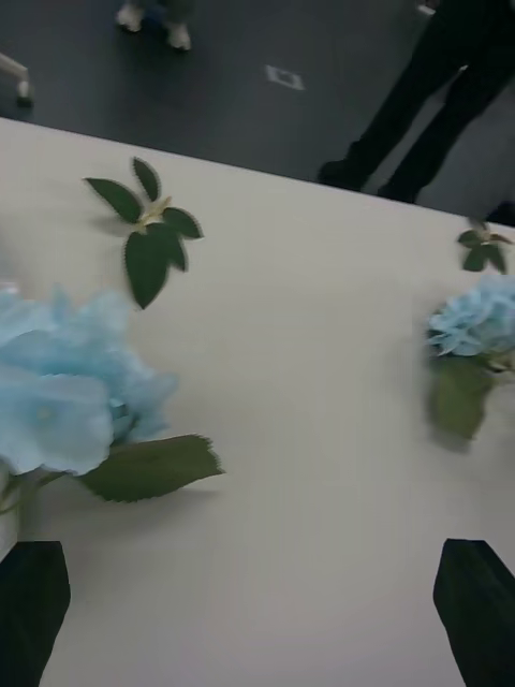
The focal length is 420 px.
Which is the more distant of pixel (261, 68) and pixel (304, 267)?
pixel (261, 68)
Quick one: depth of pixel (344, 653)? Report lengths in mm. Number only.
290
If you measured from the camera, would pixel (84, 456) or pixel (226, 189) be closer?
pixel (84, 456)
